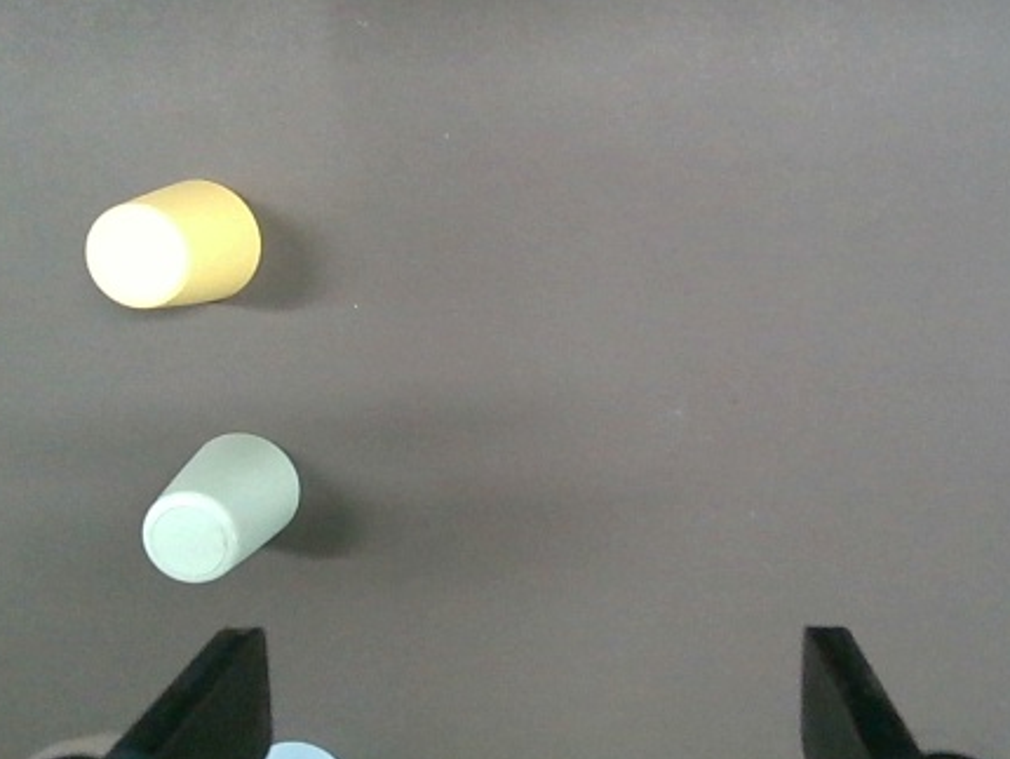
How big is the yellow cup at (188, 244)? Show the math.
Real size ≈ 10.2 cm
Edge pixels: (91, 277), (254, 223)
Apparent size = √((254 − 91)² + (277 − 223)²) = 172 px
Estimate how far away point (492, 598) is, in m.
0.619
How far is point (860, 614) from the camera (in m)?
0.621
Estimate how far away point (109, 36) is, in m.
0.542
